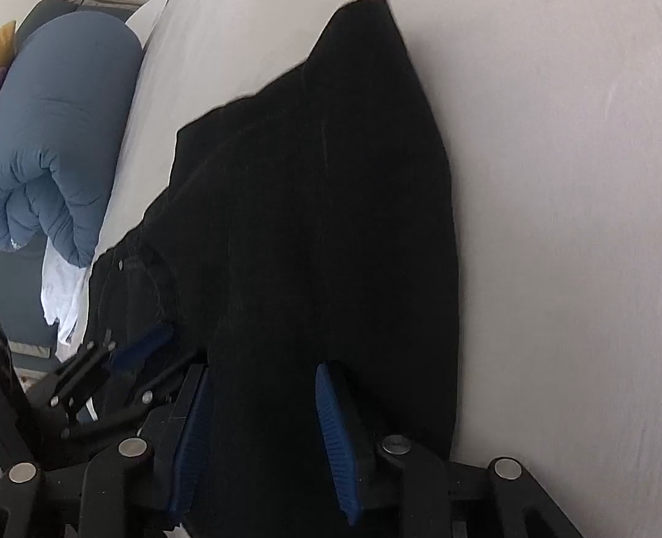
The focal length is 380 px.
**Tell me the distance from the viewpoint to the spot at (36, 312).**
I'd estimate 1.382 meters.

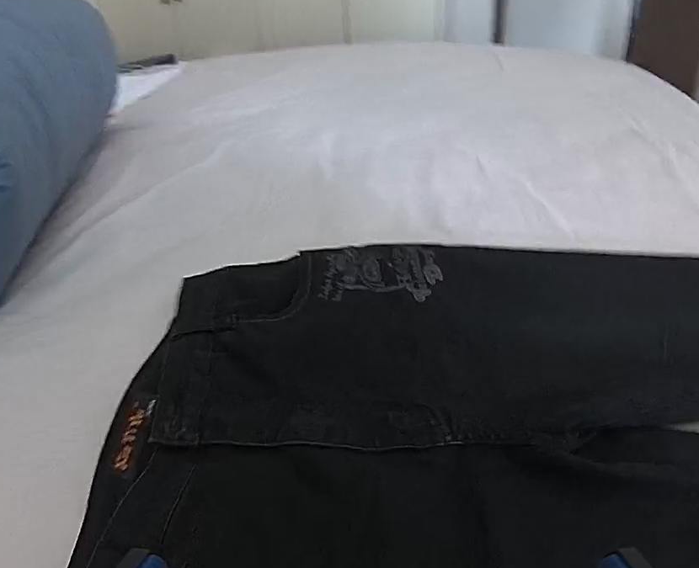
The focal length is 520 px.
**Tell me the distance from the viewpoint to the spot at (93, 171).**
I'd estimate 0.792 meters.

